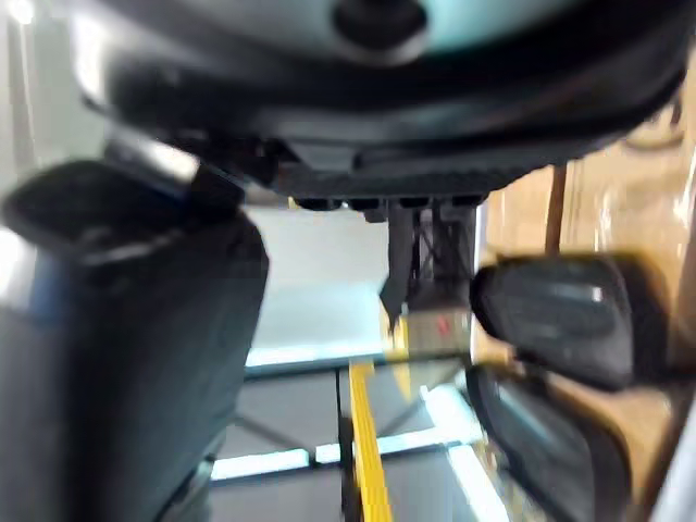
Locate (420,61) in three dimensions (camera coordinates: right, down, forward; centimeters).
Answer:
(0.9, -3.0, 4.8)

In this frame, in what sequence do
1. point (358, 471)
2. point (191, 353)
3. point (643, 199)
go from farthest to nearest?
point (358, 471) > point (643, 199) > point (191, 353)

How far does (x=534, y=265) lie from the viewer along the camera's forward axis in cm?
40.6

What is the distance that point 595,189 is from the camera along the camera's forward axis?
340 mm

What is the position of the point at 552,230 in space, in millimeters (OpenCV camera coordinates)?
(238, -45, 398)

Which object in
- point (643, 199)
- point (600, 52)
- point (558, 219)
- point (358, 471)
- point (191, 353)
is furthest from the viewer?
point (358, 471)

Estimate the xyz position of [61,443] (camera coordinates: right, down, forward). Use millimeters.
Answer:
(-49, 29, 53)

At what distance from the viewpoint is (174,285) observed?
0.199 ft

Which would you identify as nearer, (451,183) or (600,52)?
(600,52)

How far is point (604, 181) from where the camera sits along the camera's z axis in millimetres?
329

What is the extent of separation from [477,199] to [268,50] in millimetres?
80

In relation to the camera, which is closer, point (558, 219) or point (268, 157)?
point (268, 157)

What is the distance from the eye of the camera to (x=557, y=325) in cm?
37.1

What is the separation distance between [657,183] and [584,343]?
161mm

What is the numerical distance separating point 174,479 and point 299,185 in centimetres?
7.6

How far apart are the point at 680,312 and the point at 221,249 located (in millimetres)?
351

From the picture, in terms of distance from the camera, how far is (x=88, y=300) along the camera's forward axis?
0.161ft

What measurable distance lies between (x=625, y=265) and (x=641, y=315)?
0.046 meters

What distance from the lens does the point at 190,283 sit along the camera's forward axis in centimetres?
6.4

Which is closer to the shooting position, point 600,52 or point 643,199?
point 600,52

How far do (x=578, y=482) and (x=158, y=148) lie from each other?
474 mm

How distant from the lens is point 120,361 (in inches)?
2.18

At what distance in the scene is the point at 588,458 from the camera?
338 mm
